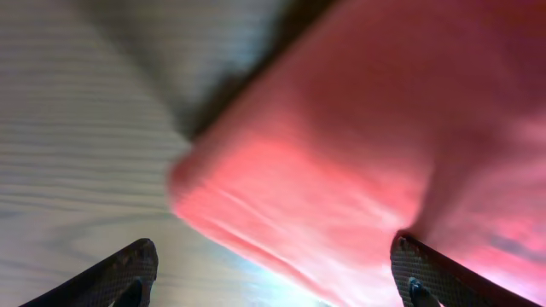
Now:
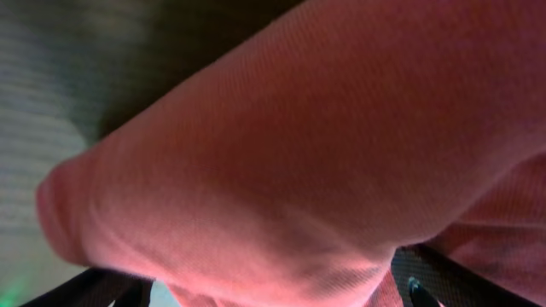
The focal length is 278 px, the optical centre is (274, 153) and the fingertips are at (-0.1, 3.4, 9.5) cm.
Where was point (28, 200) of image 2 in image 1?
[143, 190]
